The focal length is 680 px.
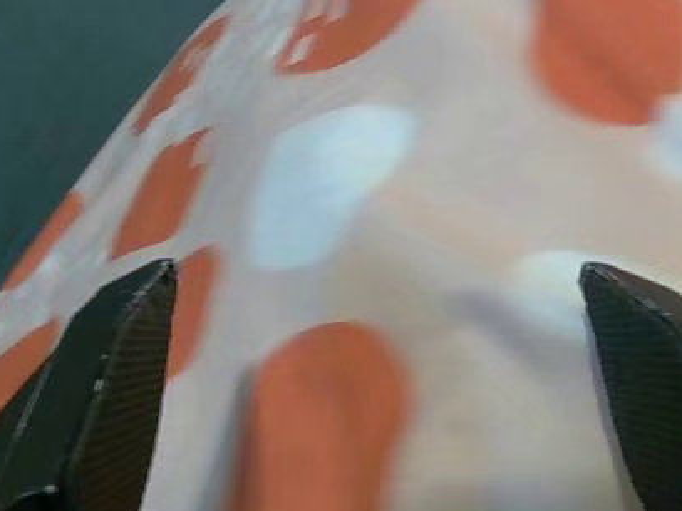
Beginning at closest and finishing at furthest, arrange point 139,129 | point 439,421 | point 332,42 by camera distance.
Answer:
point 439,421 < point 332,42 < point 139,129

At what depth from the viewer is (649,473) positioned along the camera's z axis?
0.092 metres

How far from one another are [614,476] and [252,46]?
0.653 ft

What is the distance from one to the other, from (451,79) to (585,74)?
0.103 ft

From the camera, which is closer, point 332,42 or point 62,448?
point 62,448

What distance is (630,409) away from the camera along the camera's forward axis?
9.7cm

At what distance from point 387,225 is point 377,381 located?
3.5 cm

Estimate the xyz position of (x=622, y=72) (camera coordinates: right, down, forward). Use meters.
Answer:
(0.064, -0.042, 0.153)

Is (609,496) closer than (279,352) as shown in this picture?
Yes

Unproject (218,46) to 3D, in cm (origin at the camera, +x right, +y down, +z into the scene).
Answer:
(-5.2, -8.9, 28.2)

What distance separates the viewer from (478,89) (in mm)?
161

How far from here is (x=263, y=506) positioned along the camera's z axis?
125mm

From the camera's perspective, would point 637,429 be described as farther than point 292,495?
No

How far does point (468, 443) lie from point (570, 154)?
0.064m

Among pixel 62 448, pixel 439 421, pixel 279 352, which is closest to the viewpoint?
pixel 62 448

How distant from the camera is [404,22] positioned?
19.3 cm

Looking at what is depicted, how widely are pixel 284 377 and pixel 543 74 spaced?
9.1cm

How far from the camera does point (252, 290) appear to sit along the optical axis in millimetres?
155

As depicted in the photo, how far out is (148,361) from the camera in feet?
0.310

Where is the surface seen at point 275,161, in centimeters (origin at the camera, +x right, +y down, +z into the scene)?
(-1.7, -2.5, 18.0)

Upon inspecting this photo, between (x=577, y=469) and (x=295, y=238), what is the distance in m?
0.076

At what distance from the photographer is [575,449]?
0.357 feet

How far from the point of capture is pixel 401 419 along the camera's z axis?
122mm
